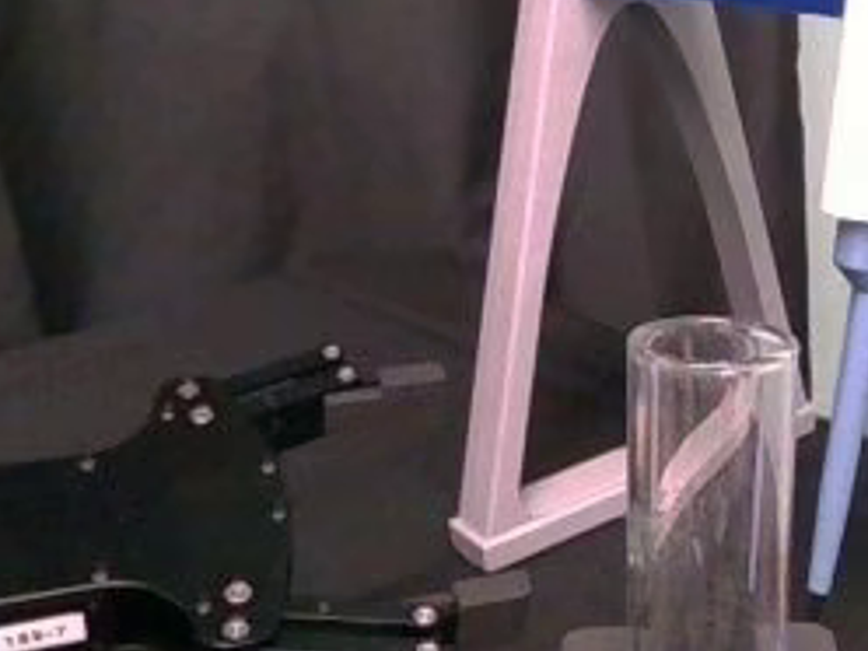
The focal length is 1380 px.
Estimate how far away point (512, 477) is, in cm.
50.3
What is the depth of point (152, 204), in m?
0.758
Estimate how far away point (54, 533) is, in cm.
31.6
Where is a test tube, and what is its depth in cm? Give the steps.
Pixel: (708, 379)
Endpoints: (633, 634), (780, 636)
Apparent size = √((780 − 633)² + (636 − 634)²) = 147 px
Real size ≈ 1.5 cm
Depth = focal length × real size ÷ apparent size = 1380 × 1.5 ÷ 147 = 14.1 cm
